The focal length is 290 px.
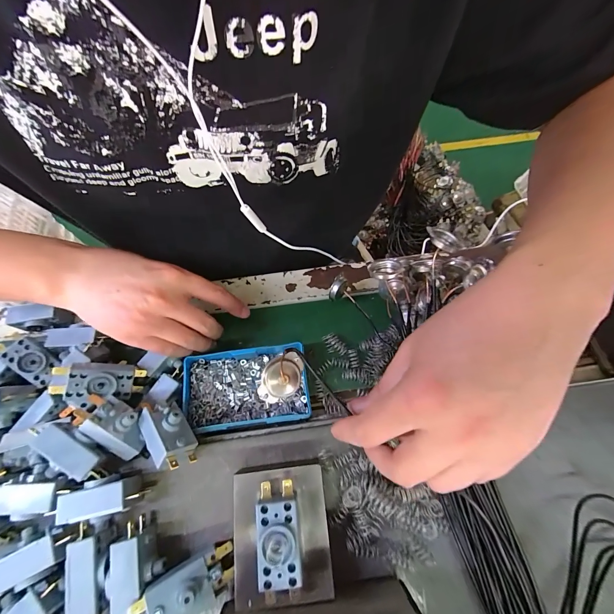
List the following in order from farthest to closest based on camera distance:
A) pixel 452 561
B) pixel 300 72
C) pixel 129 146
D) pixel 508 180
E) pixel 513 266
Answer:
1. pixel 508 180
2. pixel 452 561
3. pixel 129 146
4. pixel 300 72
5. pixel 513 266

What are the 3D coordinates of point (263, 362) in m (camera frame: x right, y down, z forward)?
(-0.044, 0.056, 0.302)

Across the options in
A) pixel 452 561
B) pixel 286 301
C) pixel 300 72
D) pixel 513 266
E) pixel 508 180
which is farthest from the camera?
pixel 508 180

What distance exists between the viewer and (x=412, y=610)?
0.591 feet

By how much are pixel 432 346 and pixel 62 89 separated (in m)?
0.251

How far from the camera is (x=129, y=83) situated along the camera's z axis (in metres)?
0.168

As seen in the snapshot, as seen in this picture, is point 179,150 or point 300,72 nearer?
point 300,72

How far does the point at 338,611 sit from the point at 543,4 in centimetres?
37.7

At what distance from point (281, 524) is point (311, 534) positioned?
31mm

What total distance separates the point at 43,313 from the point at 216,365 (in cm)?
17.9

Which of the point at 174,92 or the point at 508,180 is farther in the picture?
the point at 508,180

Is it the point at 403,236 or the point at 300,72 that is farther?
the point at 403,236

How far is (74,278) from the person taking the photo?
0.766 feet

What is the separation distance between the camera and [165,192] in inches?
9.51

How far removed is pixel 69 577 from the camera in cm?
19.8

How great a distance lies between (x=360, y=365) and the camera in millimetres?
296

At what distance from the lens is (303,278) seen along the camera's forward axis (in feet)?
1.108

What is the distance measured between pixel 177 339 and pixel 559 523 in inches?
13.29

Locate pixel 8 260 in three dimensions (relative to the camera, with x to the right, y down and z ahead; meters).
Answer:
(-0.222, -0.035, 0.219)

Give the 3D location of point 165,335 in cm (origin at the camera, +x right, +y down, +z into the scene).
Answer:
(-11.9, 2.4, 24.7)

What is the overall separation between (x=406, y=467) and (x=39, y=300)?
0.289m

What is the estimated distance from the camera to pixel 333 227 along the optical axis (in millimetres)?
312

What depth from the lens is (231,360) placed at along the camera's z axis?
298 mm
